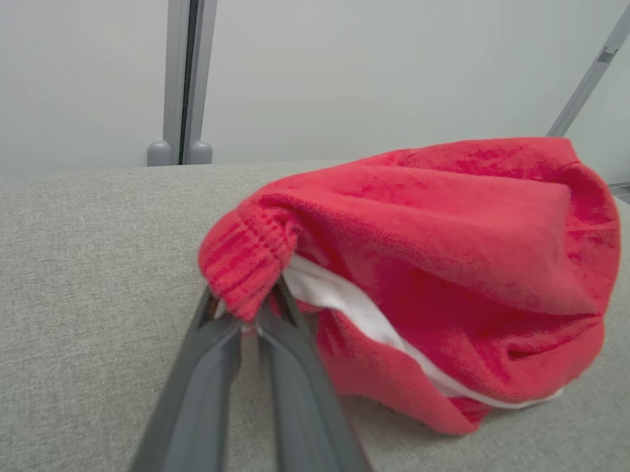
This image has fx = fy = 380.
(1) Depth estimate for pixel [296, 132], please.
1: 720 millimetres
2: 397 millimetres
3: 1306 millimetres
4: 2371 millimetres
Solution: 1: 720 millimetres
(2) What's the depth to pixel [628, 49]?
1: 638 millimetres
2: 1005 millimetres
Solution: 2: 1005 millimetres
(3) What is the depth value of pixel [430, 439]?
1: 167 millimetres
2: 273 millimetres
Solution: 1: 167 millimetres
(4) Are the camera and pixel [22, 81] separated by more than 660 millimetres?
1: No
2: Yes
Solution: 1: No
(5) How far does the camera sit from pixel [45, 39]?
1: 434 millimetres
2: 207 millimetres
Solution: 1: 434 millimetres
(6) depth from camera for pixel [482, 346]
1: 311 millimetres
2: 164 millimetres
Solution: 2: 164 millimetres
